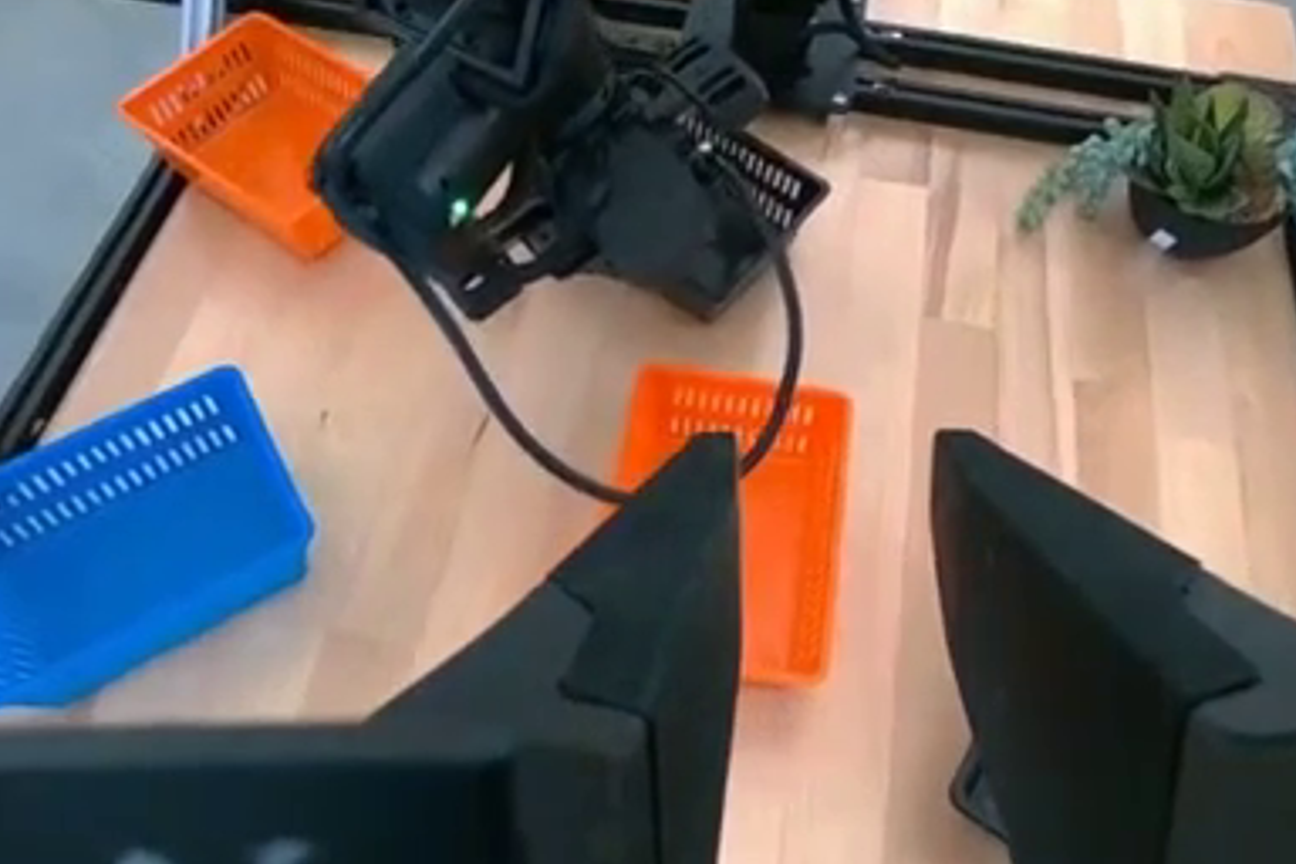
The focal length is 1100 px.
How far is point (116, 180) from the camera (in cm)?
164.9
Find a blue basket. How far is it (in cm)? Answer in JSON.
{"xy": [119, 538], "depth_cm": 56.0}
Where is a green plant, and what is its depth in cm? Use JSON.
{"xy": [1216, 153], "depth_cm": 65.6}
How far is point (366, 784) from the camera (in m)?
0.033
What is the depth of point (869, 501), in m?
0.608
